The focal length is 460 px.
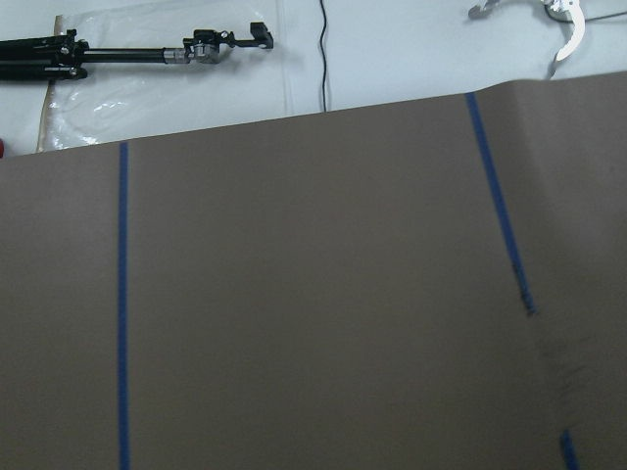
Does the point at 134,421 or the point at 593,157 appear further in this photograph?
the point at 593,157

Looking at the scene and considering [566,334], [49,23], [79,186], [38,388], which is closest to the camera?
[566,334]

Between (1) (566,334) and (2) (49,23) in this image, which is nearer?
(1) (566,334)

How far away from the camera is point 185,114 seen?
652 mm

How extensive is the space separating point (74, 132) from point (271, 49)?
0.312 metres

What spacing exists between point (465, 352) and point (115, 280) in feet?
1.191

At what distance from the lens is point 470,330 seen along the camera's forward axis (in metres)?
0.434

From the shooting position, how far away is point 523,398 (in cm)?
41.2

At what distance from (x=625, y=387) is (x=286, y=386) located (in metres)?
0.307

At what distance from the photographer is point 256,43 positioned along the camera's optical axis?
0.640m

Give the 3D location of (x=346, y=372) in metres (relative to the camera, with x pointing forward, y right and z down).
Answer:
(0.433, 0.031, 0.128)

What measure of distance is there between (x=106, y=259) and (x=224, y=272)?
0.435 ft

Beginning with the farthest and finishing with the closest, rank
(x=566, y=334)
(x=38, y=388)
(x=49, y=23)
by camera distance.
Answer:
(x=49, y=23) → (x=38, y=388) → (x=566, y=334)

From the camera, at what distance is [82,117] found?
0.669 metres

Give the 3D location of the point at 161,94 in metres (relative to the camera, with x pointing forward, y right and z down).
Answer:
(0.666, -0.224, -0.210)

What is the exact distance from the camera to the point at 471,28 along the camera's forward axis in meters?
0.653

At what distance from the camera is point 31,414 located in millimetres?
450

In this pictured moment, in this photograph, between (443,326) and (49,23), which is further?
(49,23)

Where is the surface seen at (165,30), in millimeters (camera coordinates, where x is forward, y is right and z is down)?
(700, -229, -319)

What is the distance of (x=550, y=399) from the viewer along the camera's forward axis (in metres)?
0.410

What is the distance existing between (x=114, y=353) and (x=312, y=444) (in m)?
0.217

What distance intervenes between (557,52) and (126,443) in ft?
2.331

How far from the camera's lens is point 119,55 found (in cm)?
66.4
